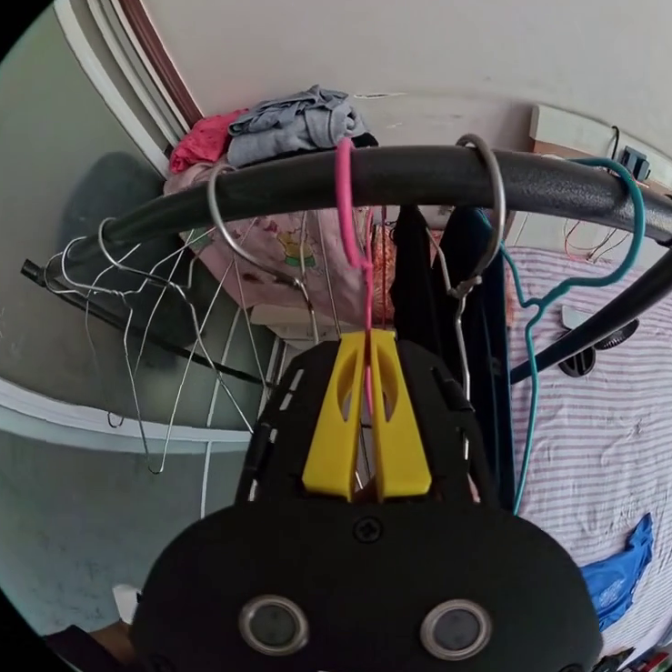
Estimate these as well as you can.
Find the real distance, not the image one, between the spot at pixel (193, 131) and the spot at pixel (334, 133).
Around 39 cm
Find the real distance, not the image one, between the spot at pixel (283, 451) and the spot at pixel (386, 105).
Around 98 cm
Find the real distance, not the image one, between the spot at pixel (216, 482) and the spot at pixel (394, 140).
Around 167 cm
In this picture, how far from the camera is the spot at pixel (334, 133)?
Around 50 cm
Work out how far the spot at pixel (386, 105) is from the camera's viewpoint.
Around 62 cm
